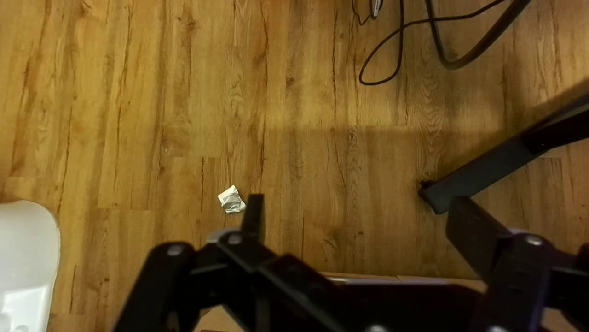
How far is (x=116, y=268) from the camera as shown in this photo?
928mm

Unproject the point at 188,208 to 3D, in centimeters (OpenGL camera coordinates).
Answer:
(-29.1, -11.2, -93.1)

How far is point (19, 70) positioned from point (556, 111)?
151.9cm

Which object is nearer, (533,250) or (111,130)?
(533,250)

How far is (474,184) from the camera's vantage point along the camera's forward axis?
0.824 metres

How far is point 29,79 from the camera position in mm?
1049

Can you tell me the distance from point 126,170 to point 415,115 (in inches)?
32.37

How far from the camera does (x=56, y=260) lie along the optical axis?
3.120 ft

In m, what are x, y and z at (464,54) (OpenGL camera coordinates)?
(0.464, 0.310, -0.922)

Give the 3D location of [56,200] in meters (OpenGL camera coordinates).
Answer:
(-0.688, -0.094, -0.979)

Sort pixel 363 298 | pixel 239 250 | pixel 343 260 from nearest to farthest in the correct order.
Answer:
pixel 363 298 → pixel 239 250 → pixel 343 260

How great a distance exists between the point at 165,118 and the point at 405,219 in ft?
2.366

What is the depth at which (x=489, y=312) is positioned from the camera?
0.249 ft

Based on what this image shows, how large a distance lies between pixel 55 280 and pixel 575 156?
1424mm

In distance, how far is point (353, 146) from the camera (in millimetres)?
910

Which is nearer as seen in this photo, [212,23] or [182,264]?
[182,264]

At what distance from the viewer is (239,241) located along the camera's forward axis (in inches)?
4.50

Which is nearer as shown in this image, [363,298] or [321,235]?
[363,298]

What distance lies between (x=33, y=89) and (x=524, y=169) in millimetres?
1425

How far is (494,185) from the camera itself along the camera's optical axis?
866 millimetres

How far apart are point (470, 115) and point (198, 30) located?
2.654 ft

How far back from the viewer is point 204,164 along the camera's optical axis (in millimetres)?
945

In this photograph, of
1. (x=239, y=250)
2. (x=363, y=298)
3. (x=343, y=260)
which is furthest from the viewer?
(x=343, y=260)
